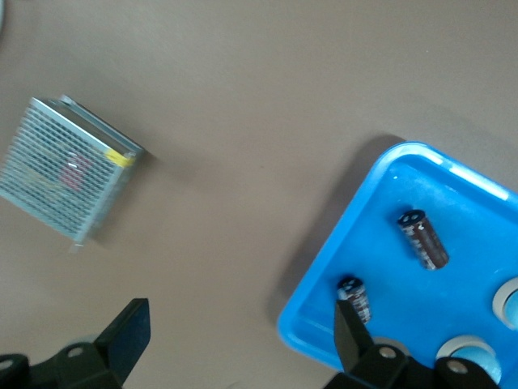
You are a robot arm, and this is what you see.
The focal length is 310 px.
to get centred horizontally in the frame, the dark brown capacitor at column 414, row 223 needs to go left.
To line up with the electrolytic capacitor at column 351, row 288, the gripper should sidestep right.
The vertical direction in the picture that takes the dark brown capacitor at column 414, row 223 to the electrolytic capacitor at column 351, row 288 is down.
